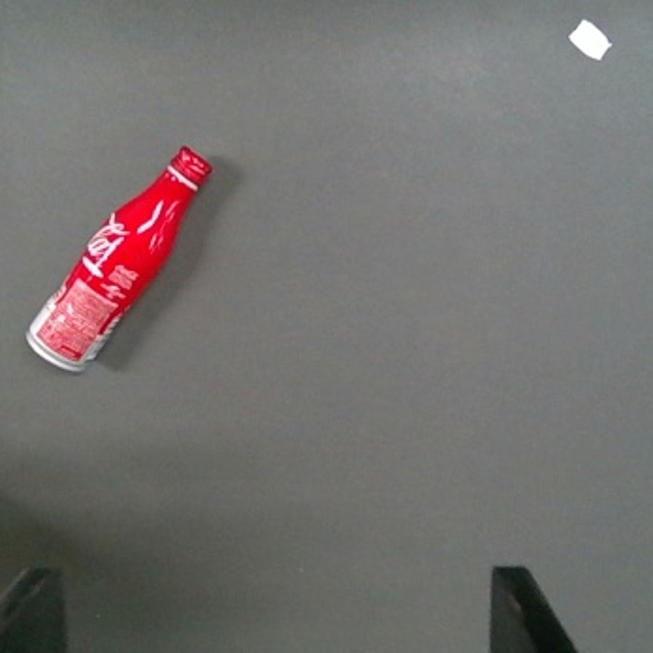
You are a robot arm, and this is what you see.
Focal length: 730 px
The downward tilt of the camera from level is 83°.
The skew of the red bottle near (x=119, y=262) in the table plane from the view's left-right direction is 50°.
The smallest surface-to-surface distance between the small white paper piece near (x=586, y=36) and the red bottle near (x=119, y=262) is 11 inches.
